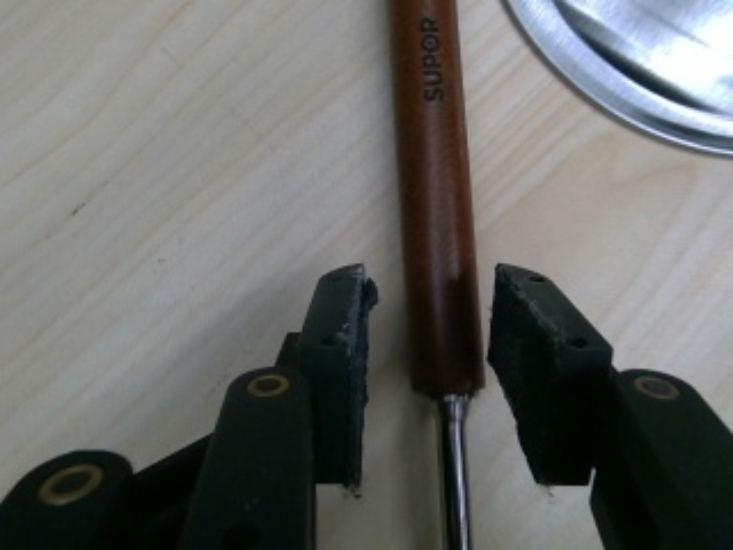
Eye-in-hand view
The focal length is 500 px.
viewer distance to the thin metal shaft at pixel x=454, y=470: 0.10m
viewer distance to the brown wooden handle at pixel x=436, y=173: 0.12m
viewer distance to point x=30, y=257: 0.13m
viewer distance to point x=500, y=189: 0.14m
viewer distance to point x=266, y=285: 0.13m
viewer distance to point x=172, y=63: 0.14m
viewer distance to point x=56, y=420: 0.13m
